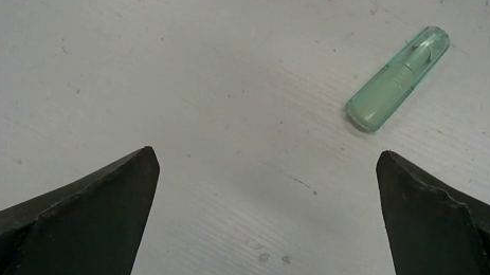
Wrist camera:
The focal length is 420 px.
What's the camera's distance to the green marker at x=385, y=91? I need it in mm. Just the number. 270
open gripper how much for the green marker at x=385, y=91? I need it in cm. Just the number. 2.4
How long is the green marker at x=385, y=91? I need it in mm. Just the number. 87
